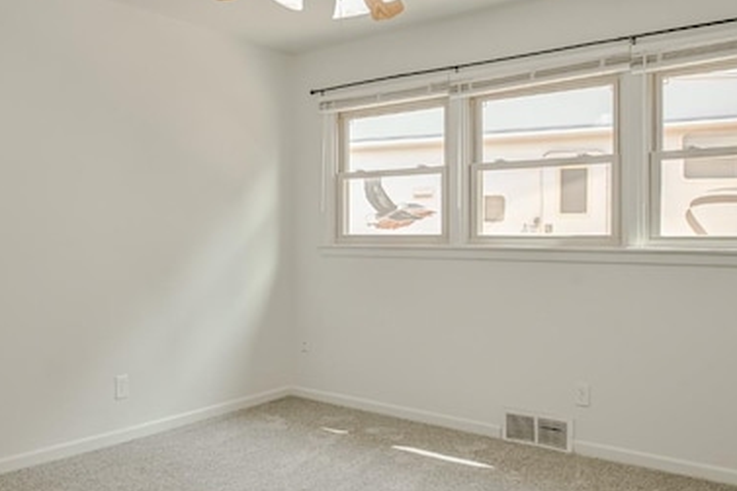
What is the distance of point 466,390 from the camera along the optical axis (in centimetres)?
396

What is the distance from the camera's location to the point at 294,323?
15.4ft

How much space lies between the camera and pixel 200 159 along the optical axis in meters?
3.98

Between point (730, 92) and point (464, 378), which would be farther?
point (464, 378)

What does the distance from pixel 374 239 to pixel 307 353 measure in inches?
37.0

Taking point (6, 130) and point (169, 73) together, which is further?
point (169, 73)

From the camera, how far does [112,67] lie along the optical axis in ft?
11.3

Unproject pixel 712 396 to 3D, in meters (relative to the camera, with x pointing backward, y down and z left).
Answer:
(-3.28, 0.69, -1.56)

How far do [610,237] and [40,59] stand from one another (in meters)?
3.01

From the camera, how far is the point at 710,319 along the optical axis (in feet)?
10.8

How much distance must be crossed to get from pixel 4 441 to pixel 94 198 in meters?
1.28

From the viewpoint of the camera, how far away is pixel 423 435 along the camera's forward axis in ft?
12.6

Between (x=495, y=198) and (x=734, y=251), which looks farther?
(x=495, y=198)

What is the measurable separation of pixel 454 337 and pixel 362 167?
1290 millimetres

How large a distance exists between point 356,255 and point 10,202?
2142 mm

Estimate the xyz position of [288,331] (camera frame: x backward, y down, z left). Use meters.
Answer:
(-4.66, 0.61, 0.58)

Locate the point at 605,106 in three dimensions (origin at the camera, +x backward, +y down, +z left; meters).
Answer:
(-3.63, -0.72, -1.20)

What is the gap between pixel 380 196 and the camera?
173 inches

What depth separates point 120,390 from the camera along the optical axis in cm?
349

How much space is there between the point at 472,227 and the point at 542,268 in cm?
48

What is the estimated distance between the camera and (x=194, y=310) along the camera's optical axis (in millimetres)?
3931
